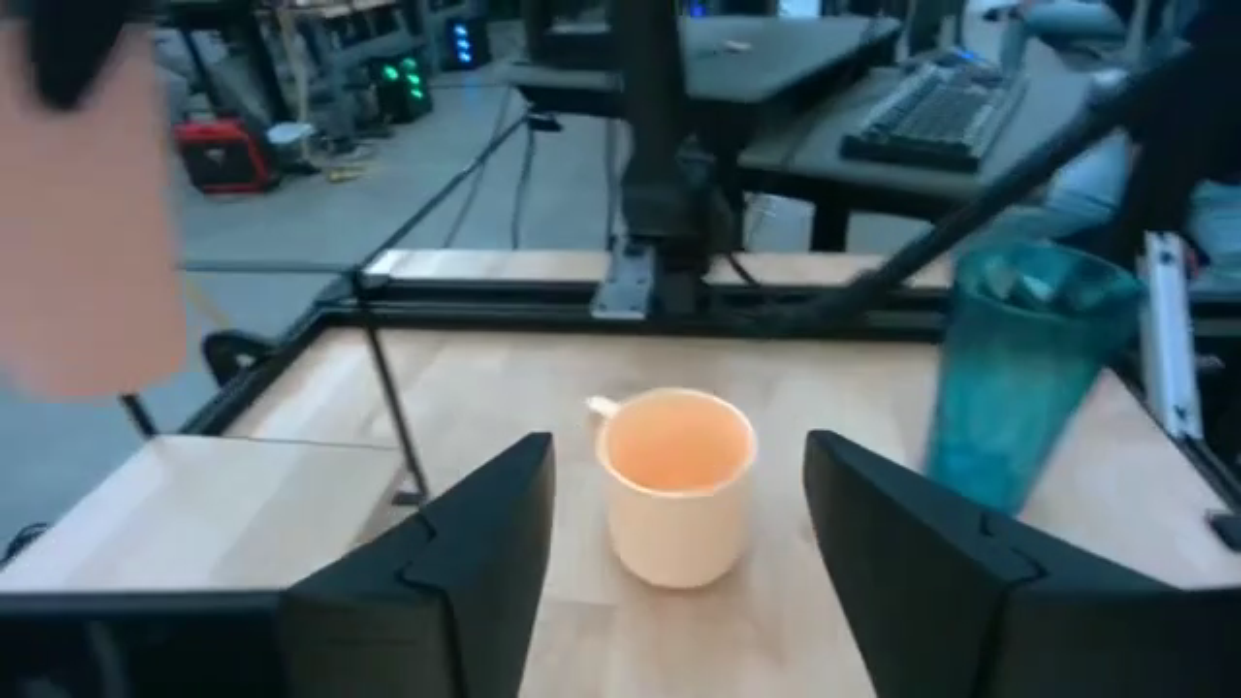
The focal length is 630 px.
What would you say the width of the pale orange cup is?
A) 1.7 inches
B) 9.0 inches
C) 2.9 inches
D) 5.2 inches
=> C
Tell me the actual length of the pale orange cup.
A) 4.5 inches
B) 6.4 inches
=> A
What distance is the pale orange cup from the camera at?
A) 48.7 inches
B) 14.8 inches
C) 26.9 inches
=> B
